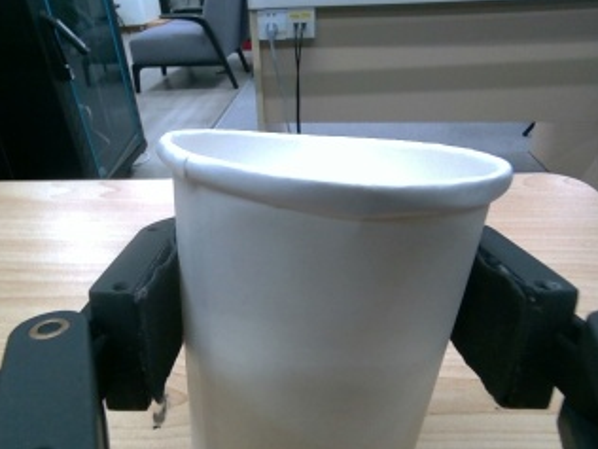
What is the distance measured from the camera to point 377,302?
2.44 inches

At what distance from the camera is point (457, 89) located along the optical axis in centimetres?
131.3

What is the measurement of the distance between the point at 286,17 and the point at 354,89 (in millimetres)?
303

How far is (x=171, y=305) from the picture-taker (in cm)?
7.8

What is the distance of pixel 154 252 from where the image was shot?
0.259 feet

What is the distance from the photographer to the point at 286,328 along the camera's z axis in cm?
6.4

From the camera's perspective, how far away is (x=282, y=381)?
0.068 metres

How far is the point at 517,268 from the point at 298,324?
43 millimetres

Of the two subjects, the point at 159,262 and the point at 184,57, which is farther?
the point at 184,57

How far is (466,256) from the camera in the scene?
70 millimetres

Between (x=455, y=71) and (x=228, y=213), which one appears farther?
(x=455, y=71)

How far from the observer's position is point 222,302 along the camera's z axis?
6.7 cm

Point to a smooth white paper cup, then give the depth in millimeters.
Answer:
[334,300], 61 millimeters

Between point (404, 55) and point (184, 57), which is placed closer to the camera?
point (404, 55)

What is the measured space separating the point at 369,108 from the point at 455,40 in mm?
309

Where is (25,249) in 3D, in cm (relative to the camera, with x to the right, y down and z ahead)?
(-16.8, 1.5, 24.3)

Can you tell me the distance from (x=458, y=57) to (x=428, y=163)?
1.338 m

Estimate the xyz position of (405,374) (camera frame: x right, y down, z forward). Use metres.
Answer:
(0.018, 0.026, 0.072)
